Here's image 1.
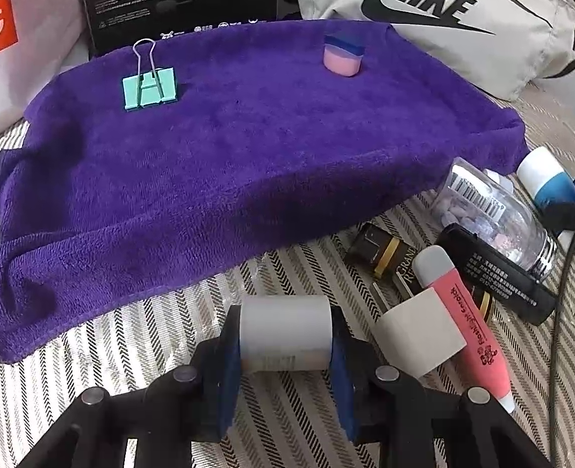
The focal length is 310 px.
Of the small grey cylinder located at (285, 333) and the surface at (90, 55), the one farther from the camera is the surface at (90, 55).
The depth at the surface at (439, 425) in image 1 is 6.2 centimeters.
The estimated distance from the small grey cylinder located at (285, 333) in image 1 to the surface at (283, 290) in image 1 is 3.8 centimeters.
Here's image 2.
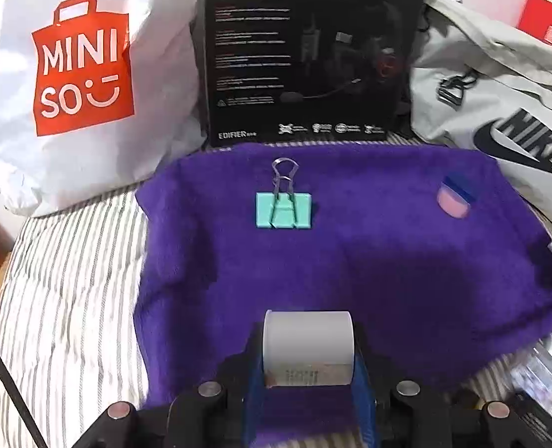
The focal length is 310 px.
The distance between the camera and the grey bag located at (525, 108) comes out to 23.1 centimeters.
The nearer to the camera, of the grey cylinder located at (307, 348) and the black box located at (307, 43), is the grey cylinder.
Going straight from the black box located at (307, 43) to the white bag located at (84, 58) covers 19.1 centimeters.
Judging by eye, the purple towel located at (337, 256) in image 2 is 22.0 centimeters from the camera.
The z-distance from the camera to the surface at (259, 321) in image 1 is 9.8 centimeters.
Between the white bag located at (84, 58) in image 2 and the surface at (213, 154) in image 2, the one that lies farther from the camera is the surface at (213, 154) in image 2.
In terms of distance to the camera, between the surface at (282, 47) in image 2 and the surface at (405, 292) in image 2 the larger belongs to the surface at (282, 47) in image 2.
